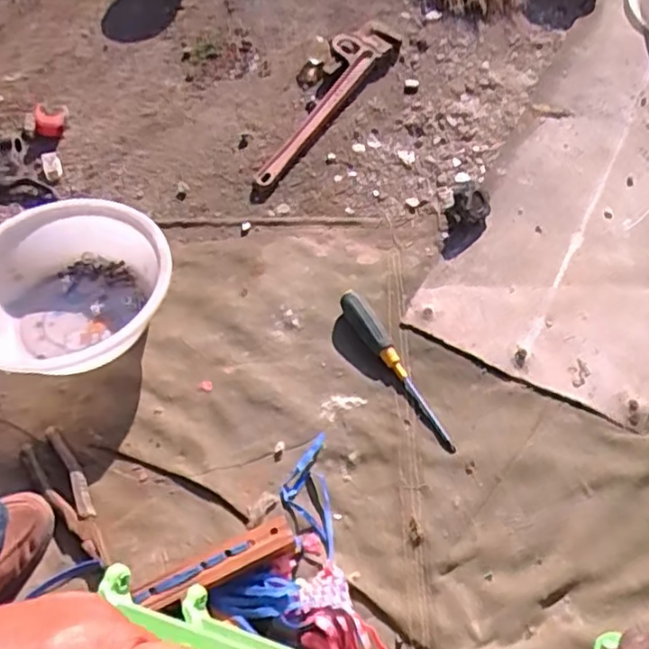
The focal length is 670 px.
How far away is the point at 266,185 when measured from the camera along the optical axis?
3.166 feet

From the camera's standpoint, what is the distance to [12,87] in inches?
48.05

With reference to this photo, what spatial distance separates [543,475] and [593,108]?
556 millimetres

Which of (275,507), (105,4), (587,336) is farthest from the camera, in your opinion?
(105,4)

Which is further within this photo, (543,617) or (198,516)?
(198,516)

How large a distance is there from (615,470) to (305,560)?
1.113 ft

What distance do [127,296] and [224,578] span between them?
1.329ft

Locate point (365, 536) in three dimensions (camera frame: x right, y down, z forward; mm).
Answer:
(42, 220, 690)

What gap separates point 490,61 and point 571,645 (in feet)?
2.657

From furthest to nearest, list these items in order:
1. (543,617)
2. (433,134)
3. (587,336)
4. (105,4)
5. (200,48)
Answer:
(105,4) > (200,48) > (433,134) > (587,336) > (543,617)

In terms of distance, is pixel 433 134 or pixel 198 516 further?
pixel 433 134

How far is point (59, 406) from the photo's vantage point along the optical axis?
0.797 meters

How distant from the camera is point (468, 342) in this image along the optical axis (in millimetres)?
795

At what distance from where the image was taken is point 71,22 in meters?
1.260

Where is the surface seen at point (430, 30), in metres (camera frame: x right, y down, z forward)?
(0.169, -0.469, 1.060)

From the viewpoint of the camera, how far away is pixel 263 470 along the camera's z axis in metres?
0.732

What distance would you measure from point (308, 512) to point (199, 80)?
2.377 feet

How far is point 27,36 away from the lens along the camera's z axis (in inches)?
51.11

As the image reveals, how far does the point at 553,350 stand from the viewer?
0.780m

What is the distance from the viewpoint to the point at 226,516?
2.325ft

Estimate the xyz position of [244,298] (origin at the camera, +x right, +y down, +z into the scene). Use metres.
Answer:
(-0.103, -0.033, 0.862)

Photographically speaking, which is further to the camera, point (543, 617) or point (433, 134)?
point (433, 134)

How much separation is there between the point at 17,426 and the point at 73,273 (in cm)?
22.5
